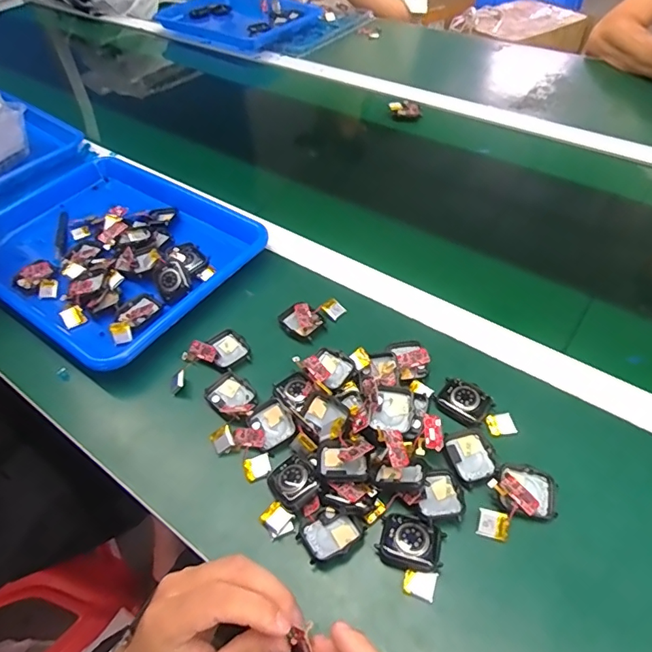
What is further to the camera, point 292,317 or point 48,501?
point 48,501

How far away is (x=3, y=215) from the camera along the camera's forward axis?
61.5cm

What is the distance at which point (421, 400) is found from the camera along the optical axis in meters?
0.425

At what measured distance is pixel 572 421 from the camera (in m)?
0.426

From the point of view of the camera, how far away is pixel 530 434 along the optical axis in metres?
0.420

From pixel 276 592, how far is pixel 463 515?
162 millimetres

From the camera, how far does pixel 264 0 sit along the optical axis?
1.092 m

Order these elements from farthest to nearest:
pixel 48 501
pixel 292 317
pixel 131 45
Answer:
1. pixel 131 45
2. pixel 48 501
3. pixel 292 317

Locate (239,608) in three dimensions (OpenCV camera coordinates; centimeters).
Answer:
(-4.7, 15.4, 26.6)

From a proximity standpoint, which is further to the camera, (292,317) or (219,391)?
(292,317)

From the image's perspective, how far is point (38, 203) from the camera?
637 millimetres

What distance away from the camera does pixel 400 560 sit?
1.167 ft

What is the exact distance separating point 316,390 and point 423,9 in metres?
1.092

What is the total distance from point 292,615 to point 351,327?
0.281 metres

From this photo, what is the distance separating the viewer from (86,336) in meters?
0.506

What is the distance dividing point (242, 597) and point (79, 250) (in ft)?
1.510

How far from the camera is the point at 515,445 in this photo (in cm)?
41.3

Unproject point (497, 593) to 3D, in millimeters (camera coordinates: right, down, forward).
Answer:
(121, 189, 345)

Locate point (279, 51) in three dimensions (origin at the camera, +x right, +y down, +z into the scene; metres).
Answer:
(-0.091, -0.542, 0.964)

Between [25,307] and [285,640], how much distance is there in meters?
0.439

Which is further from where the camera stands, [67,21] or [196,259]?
[67,21]

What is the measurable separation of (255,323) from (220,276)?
6.7 cm

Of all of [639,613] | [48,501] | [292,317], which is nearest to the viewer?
[639,613]
